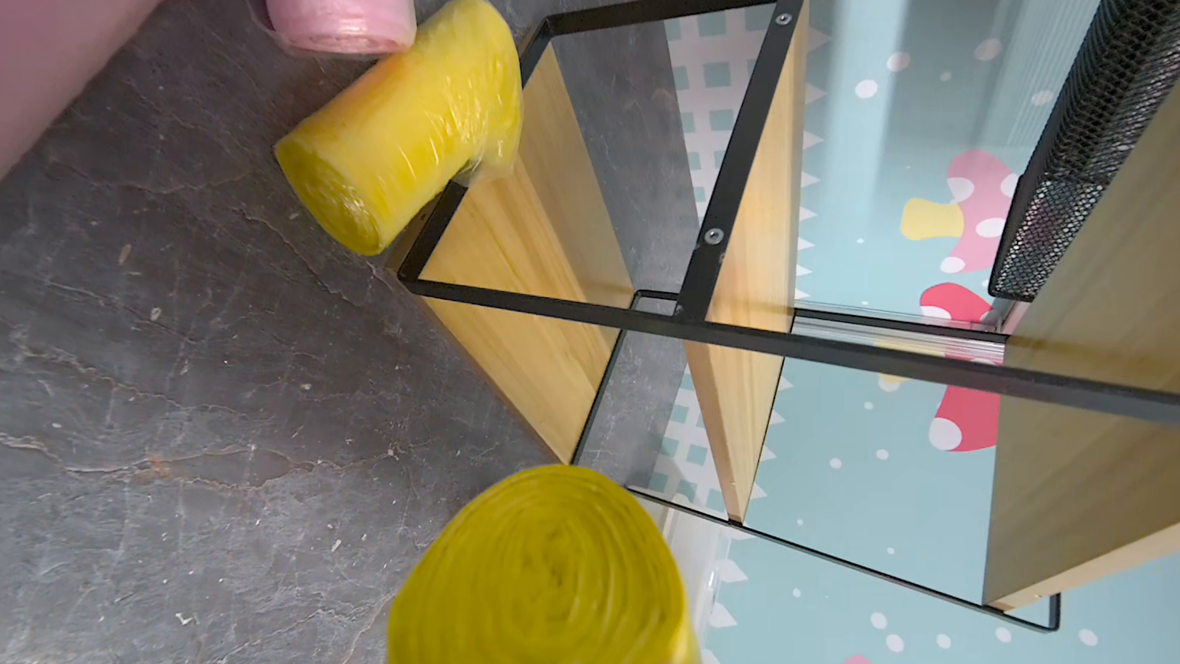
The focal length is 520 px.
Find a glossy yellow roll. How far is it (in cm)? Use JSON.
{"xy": [428, 121], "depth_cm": 23.3}
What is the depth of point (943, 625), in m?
0.651
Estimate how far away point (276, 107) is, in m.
0.219
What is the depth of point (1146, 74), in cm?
31.2
